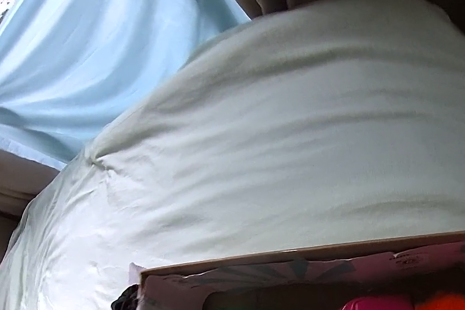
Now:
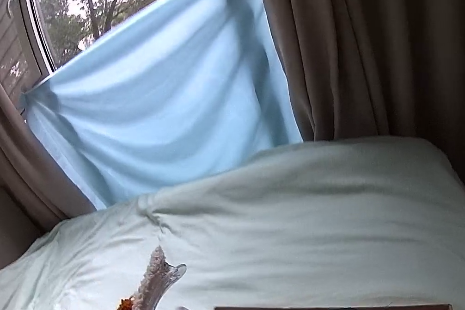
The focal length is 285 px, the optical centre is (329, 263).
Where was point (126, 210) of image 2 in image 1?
[76, 165]
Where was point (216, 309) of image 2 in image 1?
[144, 274]
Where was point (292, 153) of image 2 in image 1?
[233, 36]
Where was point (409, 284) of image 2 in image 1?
[414, 181]
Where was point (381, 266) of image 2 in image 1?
[369, 157]
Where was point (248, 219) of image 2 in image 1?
[190, 129]
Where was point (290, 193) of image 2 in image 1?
[236, 82]
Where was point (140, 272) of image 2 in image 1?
[93, 231]
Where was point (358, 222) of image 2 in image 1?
[329, 99]
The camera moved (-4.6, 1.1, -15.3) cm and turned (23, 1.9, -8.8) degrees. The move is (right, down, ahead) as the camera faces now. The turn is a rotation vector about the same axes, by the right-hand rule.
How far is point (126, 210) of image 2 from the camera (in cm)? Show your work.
Same point in image 1: (76, 165)
Lens distortion: too large to triangulate
Estimated depth ≈ 77.8 cm
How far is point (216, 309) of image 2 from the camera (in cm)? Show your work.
Same point in image 1: (144, 274)
Lens distortion: too large to triangulate
Estimated depth ≈ 37.3 cm
